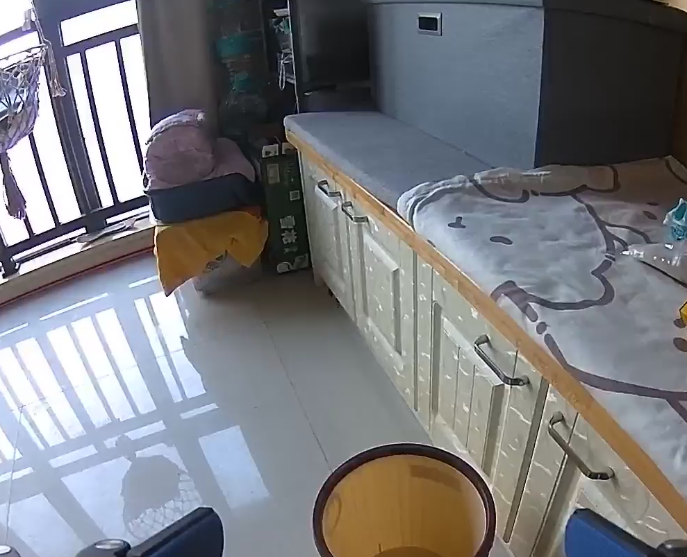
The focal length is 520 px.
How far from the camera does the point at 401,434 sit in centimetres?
108.2

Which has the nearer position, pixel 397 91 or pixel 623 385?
pixel 623 385

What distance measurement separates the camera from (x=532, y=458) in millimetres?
625

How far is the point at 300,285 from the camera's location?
166.2 cm

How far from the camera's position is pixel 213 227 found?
4.946ft

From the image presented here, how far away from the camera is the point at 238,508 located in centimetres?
95.7

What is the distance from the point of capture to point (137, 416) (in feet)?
4.016

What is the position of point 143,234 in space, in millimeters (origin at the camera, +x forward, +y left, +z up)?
(2008, 810, 209)

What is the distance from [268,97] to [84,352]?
1039mm

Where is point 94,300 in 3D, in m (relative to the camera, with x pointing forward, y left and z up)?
(1.781, 0.927, -0.039)

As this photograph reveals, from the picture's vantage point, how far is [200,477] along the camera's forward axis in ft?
3.394

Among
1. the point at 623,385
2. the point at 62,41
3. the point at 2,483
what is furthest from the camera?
the point at 62,41

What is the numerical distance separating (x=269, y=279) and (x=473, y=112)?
971 mm

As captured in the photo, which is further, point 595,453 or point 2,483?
point 2,483

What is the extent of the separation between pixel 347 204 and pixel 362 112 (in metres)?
0.384

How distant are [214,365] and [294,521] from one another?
22.26 inches

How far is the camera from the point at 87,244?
1.970 metres

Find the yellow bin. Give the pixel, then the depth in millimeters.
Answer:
(404, 542), 808 millimeters
